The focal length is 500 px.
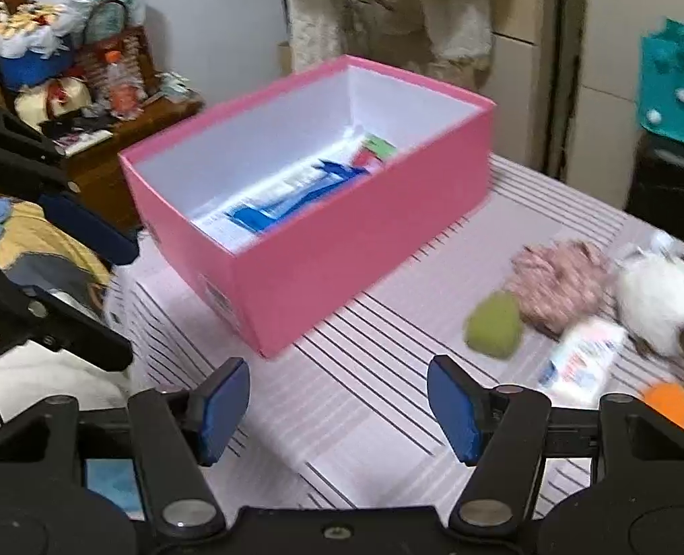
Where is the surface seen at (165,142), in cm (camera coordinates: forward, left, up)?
(43.8, 16.5, 12.5)

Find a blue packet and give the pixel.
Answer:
(289, 200)

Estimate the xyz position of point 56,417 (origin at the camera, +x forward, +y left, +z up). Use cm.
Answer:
(7.9, 5.3, -2.6)

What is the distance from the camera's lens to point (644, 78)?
759 mm

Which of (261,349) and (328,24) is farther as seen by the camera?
(328,24)

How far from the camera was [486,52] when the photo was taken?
1.258 meters

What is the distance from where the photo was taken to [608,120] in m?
1.028

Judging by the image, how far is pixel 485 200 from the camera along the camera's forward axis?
496 mm

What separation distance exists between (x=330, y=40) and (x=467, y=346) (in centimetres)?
89.5

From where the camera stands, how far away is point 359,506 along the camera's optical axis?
286 mm

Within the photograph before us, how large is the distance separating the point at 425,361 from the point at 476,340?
4.2 centimetres

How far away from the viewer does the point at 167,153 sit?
44.5 centimetres

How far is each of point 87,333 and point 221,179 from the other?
0.355 meters

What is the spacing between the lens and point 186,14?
133.6 centimetres

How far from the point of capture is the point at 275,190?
0.527 m

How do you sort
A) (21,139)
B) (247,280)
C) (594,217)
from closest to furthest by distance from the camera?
(21,139)
(247,280)
(594,217)

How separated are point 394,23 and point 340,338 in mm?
1318
